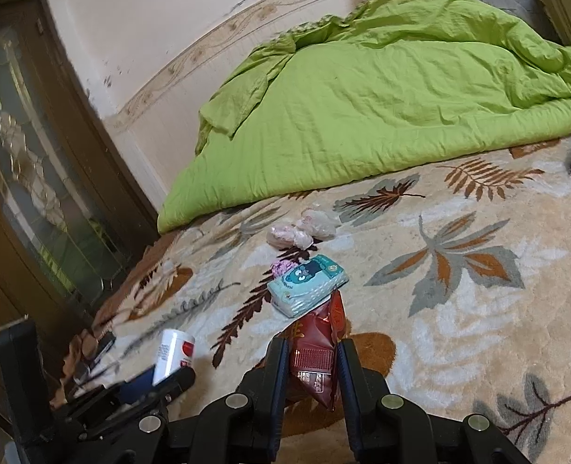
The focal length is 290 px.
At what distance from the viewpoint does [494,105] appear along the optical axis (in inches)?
16.97

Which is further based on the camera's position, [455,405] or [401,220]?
[401,220]

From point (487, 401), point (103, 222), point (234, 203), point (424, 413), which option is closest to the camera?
point (424, 413)

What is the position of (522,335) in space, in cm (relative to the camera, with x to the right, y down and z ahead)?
(16.7, 6.8, 14.1)

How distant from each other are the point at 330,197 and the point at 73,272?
0.909m

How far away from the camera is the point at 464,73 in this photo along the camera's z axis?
1.509 ft

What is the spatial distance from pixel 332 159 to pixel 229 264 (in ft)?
0.897

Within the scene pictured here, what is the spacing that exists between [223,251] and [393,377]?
15.68 inches

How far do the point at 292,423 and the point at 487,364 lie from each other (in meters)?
0.146

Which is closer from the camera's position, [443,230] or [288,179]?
[443,230]

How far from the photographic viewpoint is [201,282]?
1.480 feet

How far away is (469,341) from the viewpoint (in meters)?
0.166

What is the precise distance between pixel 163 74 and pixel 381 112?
35.11 inches

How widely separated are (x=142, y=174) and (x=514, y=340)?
53.25 inches

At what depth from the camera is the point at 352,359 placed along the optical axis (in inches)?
3.89

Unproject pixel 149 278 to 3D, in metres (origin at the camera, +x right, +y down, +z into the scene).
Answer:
(-0.307, 0.094, 0.585)

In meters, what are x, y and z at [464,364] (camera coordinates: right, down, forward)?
(0.122, 0.087, 0.152)

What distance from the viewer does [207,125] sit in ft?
2.542

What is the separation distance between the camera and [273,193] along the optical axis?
60.0 centimetres

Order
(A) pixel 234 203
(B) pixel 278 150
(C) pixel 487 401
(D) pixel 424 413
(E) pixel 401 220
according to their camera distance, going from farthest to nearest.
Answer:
(A) pixel 234 203 > (B) pixel 278 150 > (E) pixel 401 220 > (C) pixel 487 401 > (D) pixel 424 413

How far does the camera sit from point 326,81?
0.589m

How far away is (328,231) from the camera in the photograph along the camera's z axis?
0.375 m

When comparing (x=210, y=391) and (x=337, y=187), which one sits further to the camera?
(x=337, y=187)
